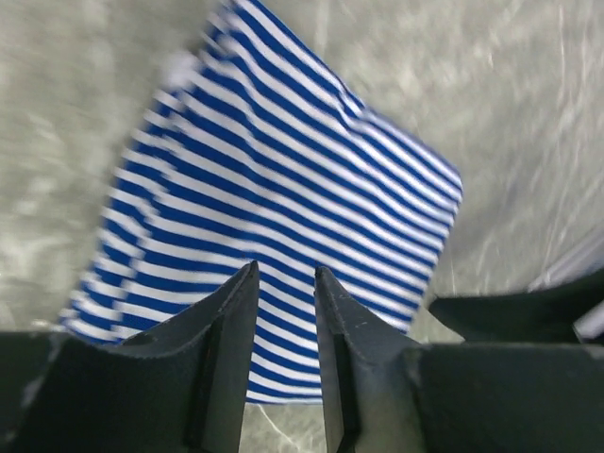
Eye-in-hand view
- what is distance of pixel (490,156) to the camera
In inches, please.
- ~12.4 in
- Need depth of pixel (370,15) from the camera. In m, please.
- ~0.207 m
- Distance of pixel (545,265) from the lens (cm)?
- ~45.6 cm
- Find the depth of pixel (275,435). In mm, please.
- ~290 mm
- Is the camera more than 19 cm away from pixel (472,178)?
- yes
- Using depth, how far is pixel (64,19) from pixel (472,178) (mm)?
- ~294 mm
